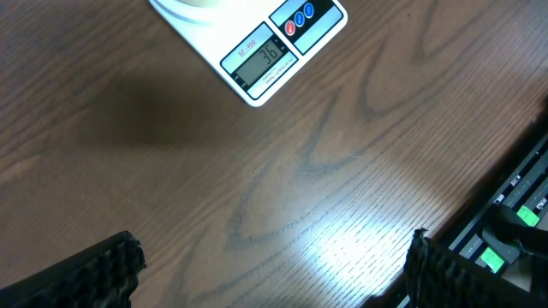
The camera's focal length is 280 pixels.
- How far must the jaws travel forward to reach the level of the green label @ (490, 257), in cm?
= 15.5
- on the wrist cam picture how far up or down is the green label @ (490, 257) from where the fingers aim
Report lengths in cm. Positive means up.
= -16.5
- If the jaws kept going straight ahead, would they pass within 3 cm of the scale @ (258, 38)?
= no
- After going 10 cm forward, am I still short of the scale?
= yes
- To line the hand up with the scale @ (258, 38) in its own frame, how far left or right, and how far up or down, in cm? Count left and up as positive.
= 1.9, 5.4
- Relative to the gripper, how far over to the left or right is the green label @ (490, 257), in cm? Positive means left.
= -23.8
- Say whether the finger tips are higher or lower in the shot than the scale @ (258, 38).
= lower
